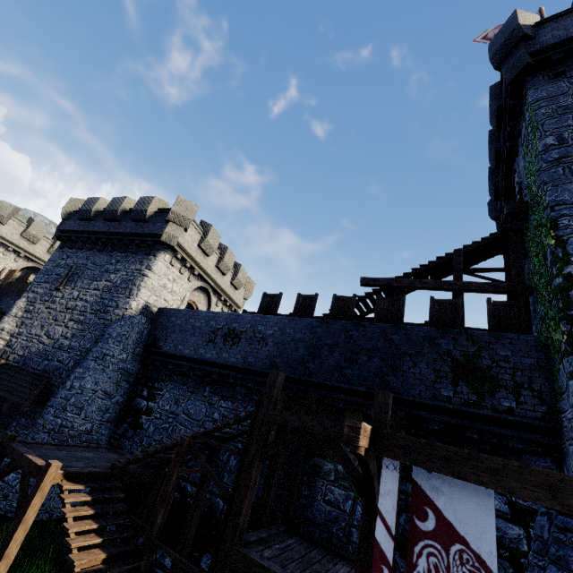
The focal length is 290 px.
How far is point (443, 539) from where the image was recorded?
13.7ft

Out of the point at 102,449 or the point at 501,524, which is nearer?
the point at 501,524

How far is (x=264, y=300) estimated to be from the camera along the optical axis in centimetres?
1528

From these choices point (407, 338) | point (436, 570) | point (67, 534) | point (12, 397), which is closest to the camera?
point (436, 570)

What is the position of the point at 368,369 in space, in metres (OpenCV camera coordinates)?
(2.93, 2.96, 10.24)

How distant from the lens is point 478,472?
13.3 ft

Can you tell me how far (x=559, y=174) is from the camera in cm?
857

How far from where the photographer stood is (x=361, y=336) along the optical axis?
11.0m

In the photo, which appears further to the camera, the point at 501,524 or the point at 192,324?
the point at 192,324

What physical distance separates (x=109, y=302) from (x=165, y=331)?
3.76 meters

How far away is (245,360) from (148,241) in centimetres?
1020

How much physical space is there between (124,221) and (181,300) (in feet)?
21.0

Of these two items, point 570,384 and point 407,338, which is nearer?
point 570,384

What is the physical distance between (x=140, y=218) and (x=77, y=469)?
14147 mm

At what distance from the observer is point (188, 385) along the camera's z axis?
14.0m

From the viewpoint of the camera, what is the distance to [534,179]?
9.45m

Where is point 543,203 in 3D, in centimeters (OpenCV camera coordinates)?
(771, -249, 861)

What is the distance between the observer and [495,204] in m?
19.4

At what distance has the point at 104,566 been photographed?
687 centimetres

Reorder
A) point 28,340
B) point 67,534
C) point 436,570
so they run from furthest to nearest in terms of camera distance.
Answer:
point 28,340 > point 67,534 > point 436,570

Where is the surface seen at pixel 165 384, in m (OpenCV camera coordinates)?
(-6.22, 5.02, 14.68)

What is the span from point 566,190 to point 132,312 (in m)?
18.6

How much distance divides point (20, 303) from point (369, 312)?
70.8ft
